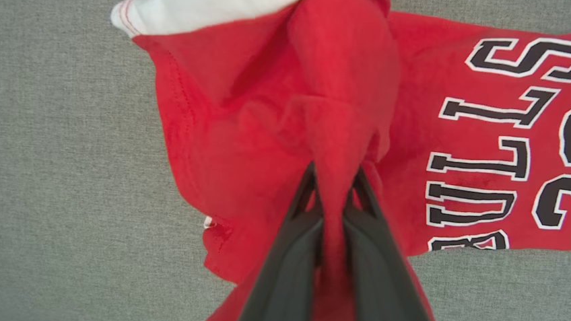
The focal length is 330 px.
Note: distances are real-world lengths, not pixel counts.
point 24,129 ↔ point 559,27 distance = 39 cm.
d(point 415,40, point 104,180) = 25 cm.
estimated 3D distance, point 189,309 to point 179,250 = 5 cm.
